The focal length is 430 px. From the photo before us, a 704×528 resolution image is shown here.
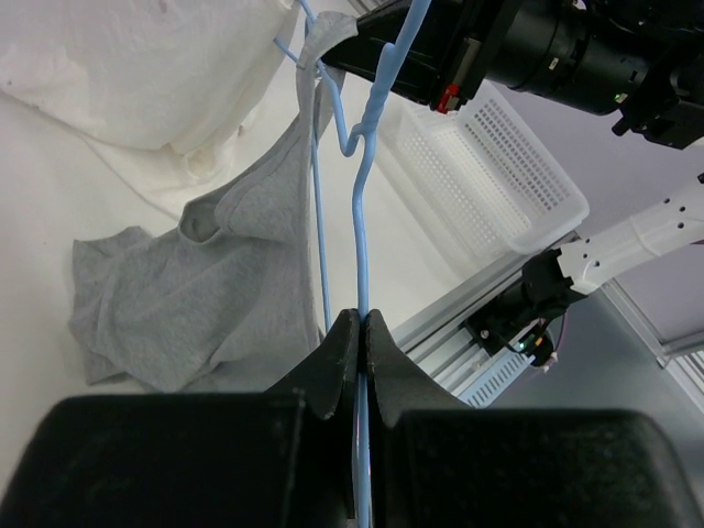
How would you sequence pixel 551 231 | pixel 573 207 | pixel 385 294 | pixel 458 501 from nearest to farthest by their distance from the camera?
pixel 458 501 → pixel 385 294 → pixel 551 231 → pixel 573 207

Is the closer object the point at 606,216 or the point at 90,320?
the point at 90,320

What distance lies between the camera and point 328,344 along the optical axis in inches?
4.30

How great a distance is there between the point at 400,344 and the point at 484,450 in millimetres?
599

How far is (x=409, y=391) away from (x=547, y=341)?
724 millimetres

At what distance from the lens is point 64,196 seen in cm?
52.5

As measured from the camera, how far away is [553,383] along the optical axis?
700 millimetres

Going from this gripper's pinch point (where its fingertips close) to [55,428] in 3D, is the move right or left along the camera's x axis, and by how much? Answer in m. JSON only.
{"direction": "left", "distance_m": 0.024}

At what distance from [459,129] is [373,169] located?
27.1 centimetres

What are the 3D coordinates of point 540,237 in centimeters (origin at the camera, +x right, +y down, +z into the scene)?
(31.1, -4.7, 72.7)

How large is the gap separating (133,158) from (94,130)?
0.056 metres

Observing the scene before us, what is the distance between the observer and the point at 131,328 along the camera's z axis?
0.441 meters

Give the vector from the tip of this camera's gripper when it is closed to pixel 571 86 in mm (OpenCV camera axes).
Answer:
(140, -137, 131)

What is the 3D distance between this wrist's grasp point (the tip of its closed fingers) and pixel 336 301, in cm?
46.3

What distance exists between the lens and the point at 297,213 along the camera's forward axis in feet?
0.827

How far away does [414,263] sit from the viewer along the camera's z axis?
0.698m

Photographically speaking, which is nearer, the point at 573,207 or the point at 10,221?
the point at 10,221

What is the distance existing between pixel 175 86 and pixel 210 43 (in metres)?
0.088

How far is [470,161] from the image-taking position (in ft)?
2.903

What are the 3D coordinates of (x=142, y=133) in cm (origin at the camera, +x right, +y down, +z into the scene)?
(-26.5, -16.1, 52.5)

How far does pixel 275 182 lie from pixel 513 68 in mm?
168

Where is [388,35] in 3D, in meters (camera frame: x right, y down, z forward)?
(0.020, -0.146, 0.272)

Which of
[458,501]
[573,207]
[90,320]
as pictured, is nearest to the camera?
[458,501]

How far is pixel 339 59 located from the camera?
0.943 ft

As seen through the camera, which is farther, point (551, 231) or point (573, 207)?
point (573, 207)

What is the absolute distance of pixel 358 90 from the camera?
84.6cm

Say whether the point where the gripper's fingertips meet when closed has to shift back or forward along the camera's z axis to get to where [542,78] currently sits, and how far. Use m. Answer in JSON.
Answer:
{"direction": "forward", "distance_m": 0.128}
